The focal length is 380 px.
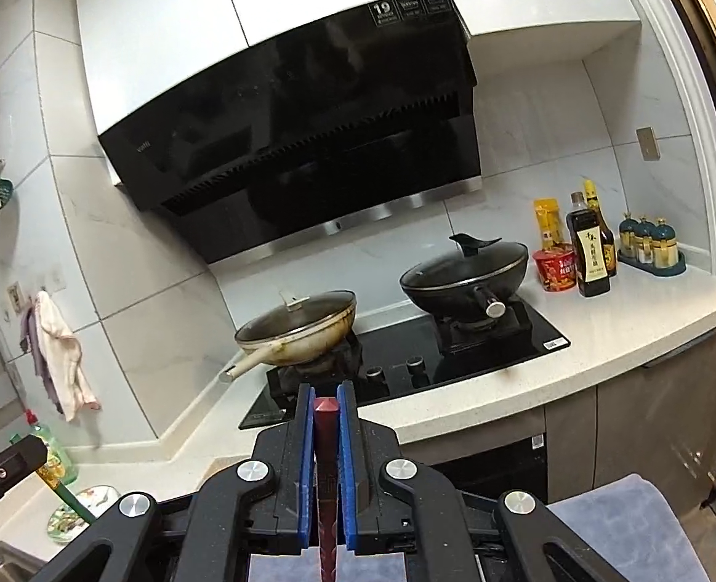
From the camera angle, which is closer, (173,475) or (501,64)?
(173,475)

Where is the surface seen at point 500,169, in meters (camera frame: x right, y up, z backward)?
(0.445, 0.375, -1.087)

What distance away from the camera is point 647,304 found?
0.705 m

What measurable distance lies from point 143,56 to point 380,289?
0.969 meters

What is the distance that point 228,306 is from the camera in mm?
1266

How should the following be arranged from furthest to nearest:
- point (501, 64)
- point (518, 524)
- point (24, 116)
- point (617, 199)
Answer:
point (617, 199), point (501, 64), point (24, 116), point (518, 524)

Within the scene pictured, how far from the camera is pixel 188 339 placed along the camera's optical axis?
98.4 centimetres

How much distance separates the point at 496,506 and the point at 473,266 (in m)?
0.779

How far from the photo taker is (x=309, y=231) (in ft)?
3.659

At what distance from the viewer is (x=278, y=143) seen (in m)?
0.812

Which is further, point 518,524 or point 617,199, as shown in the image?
point 617,199

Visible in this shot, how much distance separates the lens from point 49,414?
770mm

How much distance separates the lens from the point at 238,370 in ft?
2.113

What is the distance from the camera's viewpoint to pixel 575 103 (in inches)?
39.44

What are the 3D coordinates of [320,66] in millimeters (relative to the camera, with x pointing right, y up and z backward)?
(-71, 476, -704)

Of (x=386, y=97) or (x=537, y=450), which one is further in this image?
(x=386, y=97)

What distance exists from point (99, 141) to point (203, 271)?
55.4cm

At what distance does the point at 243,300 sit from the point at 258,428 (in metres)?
0.564

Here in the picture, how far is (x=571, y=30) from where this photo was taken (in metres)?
0.658

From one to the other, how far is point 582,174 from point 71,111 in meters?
1.499

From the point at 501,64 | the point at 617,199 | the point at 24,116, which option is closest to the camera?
the point at 24,116

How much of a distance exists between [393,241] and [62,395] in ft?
3.313

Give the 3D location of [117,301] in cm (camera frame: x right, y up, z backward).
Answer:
(-54.4, -2.1, -74.3)
